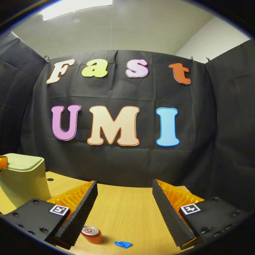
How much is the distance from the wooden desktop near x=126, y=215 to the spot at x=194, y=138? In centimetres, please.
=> Between the wooden desktop near x=126, y=215 and the spot at x=194, y=138, the distance is 69.1 cm.
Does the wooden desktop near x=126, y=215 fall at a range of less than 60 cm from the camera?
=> yep
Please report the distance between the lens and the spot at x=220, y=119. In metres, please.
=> Relative to the camera, the spot at x=220, y=119 sits at a depth of 0.712 m.
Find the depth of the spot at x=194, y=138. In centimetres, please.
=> The camera sees the spot at x=194, y=138 at a depth of 71.9 cm.
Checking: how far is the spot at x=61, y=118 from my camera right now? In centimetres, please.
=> The distance between the lens and the spot at x=61, y=118 is 83.3 cm.
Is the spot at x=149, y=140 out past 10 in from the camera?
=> yep
